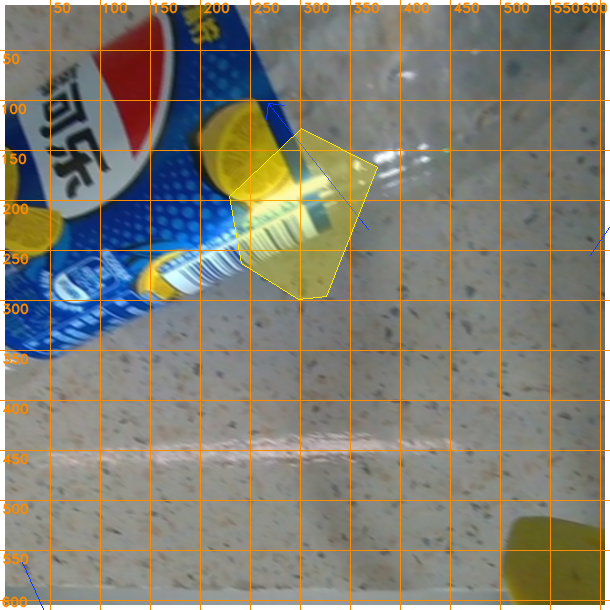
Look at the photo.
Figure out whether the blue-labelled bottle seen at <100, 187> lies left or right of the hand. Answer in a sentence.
Compared with the jaws, the blue-labelled bottle seen at <100, 187> is off to the left.
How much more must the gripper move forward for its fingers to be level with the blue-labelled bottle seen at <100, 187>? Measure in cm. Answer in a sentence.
Counting only the direction the gripper points, the blue-labelled bottle seen at <100, 187> is ahead of the jaw tips by 3.8 centimeters.
